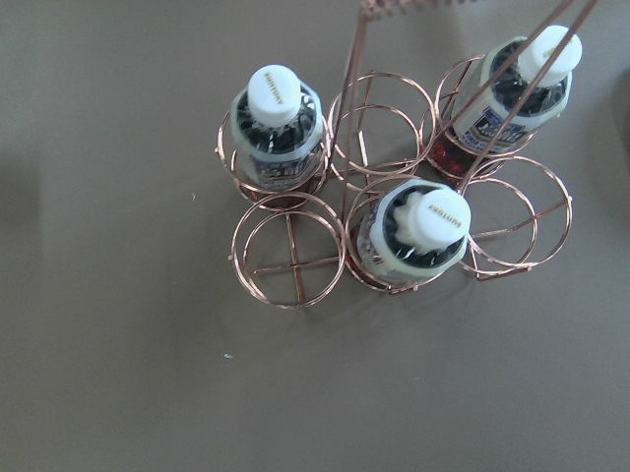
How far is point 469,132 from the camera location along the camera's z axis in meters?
0.367

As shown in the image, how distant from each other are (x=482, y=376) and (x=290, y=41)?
405 mm

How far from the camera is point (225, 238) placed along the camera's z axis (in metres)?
0.467

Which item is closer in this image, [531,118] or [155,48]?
[531,118]

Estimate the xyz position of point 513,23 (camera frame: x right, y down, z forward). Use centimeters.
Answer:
(22.3, -24.3, 51.5)

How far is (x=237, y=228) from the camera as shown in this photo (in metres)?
0.466

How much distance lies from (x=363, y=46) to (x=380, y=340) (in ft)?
1.045

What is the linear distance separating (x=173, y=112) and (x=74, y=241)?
16.9 cm

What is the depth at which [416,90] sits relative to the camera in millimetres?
499

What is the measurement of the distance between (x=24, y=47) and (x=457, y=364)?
1.874ft

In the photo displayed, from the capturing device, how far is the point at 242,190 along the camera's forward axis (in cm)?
45.9

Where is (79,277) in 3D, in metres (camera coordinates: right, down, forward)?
(-0.237, 0.039, 0.459)

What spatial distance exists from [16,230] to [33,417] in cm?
18.6

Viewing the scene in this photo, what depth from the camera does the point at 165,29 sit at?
20.03 inches

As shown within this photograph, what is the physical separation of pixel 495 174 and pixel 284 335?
0.904ft

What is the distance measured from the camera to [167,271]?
46.1 cm

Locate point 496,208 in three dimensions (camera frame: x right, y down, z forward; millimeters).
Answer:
(188, -31, 475)

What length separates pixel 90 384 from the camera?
17.33 inches

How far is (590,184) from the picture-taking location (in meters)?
0.481

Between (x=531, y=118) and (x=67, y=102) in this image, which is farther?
(x=67, y=102)

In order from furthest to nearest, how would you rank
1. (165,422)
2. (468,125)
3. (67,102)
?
(67,102), (165,422), (468,125)

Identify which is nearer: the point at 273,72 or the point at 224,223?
the point at 273,72

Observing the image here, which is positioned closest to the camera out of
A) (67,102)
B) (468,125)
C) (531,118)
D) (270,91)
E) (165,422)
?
(270,91)
